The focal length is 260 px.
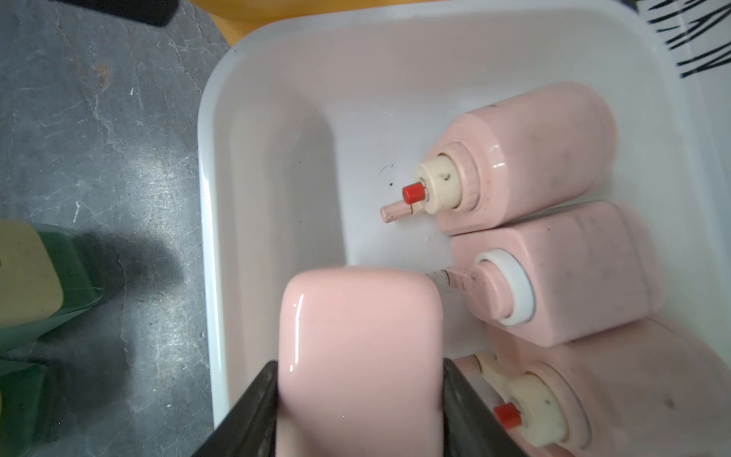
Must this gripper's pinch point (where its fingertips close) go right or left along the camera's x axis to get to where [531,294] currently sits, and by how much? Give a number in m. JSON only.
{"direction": "right", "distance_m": 0.077}

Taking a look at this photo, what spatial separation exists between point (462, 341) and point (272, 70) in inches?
7.88

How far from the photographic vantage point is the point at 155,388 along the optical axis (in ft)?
0.575

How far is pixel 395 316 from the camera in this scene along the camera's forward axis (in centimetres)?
8.1

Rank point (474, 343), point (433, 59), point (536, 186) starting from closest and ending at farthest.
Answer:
1. point (536, 186)
2. point (433, 59)
3. point (474, 343)

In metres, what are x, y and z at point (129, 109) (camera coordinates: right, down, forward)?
(-0.172, -0.083, 0.192)

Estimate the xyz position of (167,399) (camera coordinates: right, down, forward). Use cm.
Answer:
(-13.1, 11.0, 17.5)

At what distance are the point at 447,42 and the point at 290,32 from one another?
0.086 meters

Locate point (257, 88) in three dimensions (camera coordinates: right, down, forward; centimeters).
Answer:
(-5.4, -6.9, 13.7)

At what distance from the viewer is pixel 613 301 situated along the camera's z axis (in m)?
0.113

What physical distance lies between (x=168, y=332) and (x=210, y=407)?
5.7 cm

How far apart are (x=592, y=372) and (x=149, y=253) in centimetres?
26.4

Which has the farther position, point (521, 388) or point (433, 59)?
point (433, 59)

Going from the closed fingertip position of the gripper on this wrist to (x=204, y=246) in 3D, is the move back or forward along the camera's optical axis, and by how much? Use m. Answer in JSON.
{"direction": "forward", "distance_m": 0.019}

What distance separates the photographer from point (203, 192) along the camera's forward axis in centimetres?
11.7

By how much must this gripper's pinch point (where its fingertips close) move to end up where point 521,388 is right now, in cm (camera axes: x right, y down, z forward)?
(7.8, 2.1, 2.7)

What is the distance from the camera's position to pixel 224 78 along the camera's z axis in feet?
0.400

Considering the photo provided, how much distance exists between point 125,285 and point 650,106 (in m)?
0.344

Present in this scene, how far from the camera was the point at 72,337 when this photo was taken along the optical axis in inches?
6.92

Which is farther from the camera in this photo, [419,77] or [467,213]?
[419,77]

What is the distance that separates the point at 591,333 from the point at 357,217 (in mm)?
139

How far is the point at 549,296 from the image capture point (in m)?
0.111

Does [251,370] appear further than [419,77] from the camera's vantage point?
No

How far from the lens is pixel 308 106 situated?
0.548ft

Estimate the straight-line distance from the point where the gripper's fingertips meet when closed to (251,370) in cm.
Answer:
6.2

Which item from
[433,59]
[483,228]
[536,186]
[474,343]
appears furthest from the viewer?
[474,343]

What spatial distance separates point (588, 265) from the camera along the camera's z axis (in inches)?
4.43
